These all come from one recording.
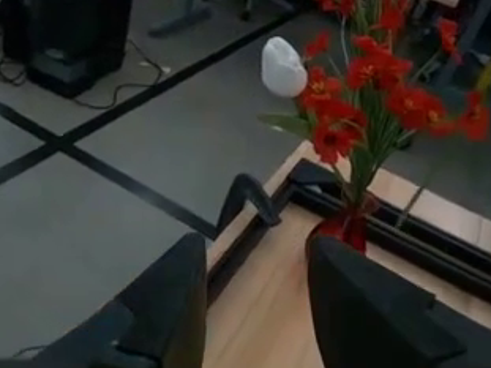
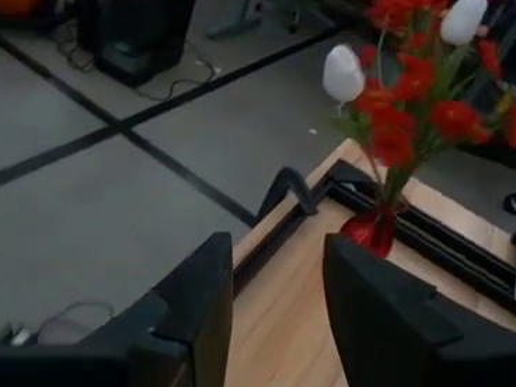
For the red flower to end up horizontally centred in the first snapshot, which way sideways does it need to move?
left
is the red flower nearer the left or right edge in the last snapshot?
right
